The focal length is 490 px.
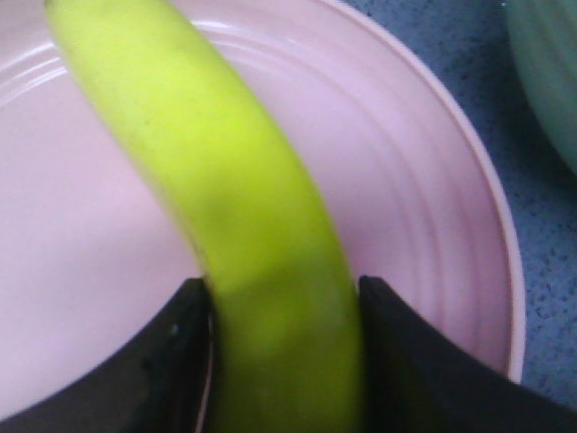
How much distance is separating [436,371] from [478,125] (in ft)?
0.416

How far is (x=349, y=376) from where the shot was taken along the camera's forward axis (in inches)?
3.89

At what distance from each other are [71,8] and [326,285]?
8.6cm

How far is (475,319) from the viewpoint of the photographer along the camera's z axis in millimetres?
139

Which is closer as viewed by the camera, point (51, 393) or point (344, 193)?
point (51, 393)

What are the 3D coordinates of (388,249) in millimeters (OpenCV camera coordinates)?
(31, 10, 152)

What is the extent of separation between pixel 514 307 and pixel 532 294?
2.6cm

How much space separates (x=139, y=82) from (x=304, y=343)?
6.5cm

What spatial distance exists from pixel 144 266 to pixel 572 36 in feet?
0.430

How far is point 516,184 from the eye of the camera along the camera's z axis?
0.171 meters

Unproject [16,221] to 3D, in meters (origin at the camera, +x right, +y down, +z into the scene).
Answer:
(-0.084, 0.002, 0.152)

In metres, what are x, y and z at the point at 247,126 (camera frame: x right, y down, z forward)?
(-0.009, -0.020, 0.105)

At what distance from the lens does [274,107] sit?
0.553 feet

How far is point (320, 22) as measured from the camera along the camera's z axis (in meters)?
0.168

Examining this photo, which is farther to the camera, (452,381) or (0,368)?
(0,368)

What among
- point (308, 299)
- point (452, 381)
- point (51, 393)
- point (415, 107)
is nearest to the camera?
point (452, 381)

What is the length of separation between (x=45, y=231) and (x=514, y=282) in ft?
0.453

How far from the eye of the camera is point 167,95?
0.343 ft

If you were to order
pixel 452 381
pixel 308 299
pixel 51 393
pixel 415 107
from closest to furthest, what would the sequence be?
pixel 452 381
pixel 308 299
pixel 51 393
pixel 415 107

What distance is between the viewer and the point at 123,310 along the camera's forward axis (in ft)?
0.478

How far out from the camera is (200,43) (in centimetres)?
11.4

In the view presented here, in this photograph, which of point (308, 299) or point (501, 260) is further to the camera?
point (501, 260)

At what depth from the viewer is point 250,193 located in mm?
100
